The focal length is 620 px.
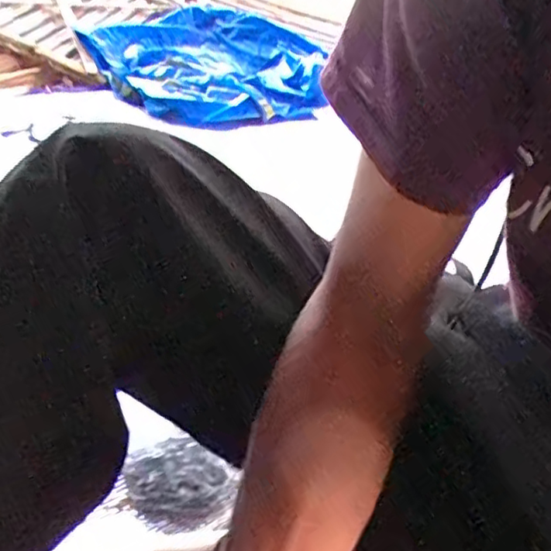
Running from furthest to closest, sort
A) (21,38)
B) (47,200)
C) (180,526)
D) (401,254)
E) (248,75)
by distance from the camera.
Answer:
(248,75) > (21,38) > (180,526) > (47,200) > (401,254)

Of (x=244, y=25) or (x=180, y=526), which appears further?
(x=244, y=25)

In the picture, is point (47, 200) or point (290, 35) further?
point (290, 35)

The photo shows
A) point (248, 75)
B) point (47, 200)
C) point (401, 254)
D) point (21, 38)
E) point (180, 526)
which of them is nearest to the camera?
point (401, 254)

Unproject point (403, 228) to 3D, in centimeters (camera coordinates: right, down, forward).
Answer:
(6.2, -2.3, 29.8)

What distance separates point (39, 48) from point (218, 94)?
0.384 metres

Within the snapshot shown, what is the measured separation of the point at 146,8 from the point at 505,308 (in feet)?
4.543

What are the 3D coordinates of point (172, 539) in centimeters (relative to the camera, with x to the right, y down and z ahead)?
(-7.9, 20.3, 47.4)

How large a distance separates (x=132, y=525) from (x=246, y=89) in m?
0.987

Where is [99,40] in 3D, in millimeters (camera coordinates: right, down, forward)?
(-394, -526, 1389)

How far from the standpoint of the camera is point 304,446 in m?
0.306

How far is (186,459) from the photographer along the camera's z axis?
1.663ft

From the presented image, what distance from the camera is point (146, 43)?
1.408 metres

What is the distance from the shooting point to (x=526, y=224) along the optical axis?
0.910 feet

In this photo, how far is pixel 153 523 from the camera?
1.583 ft

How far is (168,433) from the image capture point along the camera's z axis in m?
0.515

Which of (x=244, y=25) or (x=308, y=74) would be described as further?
(x=244, y=25)

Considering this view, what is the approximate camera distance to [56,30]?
1.438 meters

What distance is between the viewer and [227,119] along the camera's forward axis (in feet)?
3.994

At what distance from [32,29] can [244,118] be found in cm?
46.1

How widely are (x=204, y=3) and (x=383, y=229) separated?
1468 millimetres

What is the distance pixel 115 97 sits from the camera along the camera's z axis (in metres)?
1.303

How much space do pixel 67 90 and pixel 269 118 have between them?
0.447 metres
